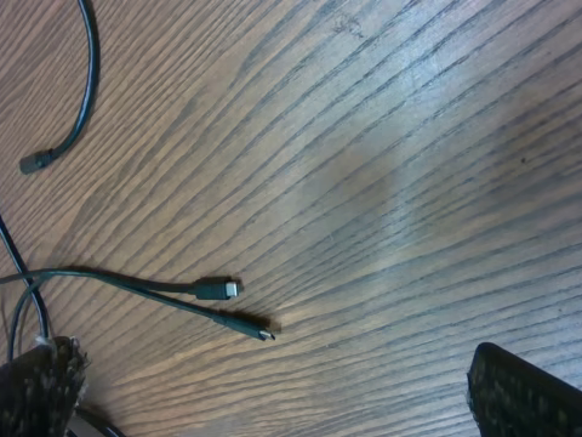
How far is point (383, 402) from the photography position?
0.214m

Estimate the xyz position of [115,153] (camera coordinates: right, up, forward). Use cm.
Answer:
(-10.7, 4.0, 23.8)

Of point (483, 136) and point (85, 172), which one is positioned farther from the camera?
point (85, 172)

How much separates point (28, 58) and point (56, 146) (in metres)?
0.056

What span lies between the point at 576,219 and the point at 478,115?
2.18 inches

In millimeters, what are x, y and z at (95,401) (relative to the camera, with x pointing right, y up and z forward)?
(-164, -153, 324)

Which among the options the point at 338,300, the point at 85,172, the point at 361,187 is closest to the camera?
the point at 361,187

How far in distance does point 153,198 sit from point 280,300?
3.85 inches

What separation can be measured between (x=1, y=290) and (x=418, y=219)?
35.1 cm

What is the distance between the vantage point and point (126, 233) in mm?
254

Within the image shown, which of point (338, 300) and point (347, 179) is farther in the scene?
point (338, 300)

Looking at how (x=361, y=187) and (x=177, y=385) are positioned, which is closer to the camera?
(x=361, y=187)

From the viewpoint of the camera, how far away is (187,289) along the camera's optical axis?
0.799ft

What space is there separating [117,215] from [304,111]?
0.478ft

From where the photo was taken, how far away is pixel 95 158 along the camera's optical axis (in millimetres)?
246

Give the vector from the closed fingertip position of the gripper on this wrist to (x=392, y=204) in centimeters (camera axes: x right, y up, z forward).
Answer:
(4.9, 4.1, 8.7)

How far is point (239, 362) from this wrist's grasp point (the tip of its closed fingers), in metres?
0.165

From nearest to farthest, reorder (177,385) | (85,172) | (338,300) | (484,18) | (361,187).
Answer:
(484,18) → (361,187) → (338,300) → (85,172) → (177,385)

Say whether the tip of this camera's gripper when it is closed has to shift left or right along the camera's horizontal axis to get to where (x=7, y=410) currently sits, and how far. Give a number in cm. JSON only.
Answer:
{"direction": "left", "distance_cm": 4.8}

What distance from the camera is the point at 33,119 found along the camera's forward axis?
0.847ft

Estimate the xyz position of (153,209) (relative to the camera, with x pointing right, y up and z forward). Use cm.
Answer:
(-8.4, 0.6, 23.8)

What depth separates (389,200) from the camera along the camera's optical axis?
0.596 ft

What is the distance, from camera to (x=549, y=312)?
16.9cm

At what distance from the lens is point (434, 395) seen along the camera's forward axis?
20.1 centimetres

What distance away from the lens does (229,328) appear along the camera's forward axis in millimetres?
242

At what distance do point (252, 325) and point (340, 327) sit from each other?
51 mm

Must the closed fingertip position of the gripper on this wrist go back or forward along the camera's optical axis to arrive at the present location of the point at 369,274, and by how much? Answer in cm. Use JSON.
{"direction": "forward", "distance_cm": 10.1}
